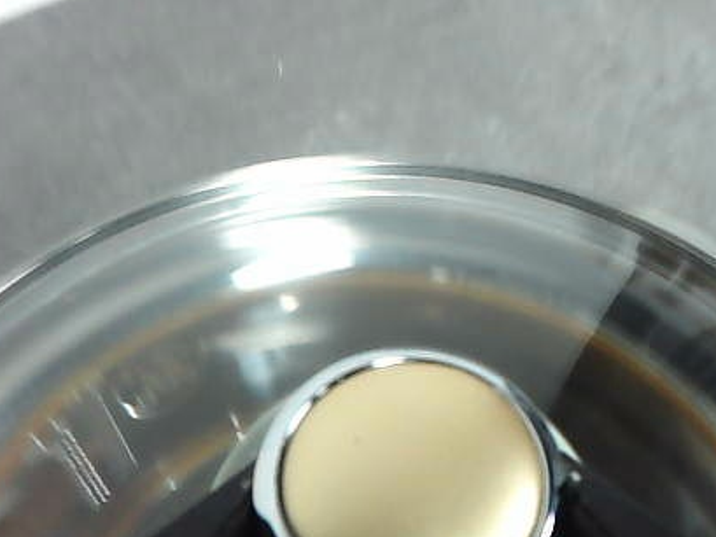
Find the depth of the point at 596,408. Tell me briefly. Around 8.0 inches.
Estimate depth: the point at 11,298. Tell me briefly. Its depth is about 7.8 inches.
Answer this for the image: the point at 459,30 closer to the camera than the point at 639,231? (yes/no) No
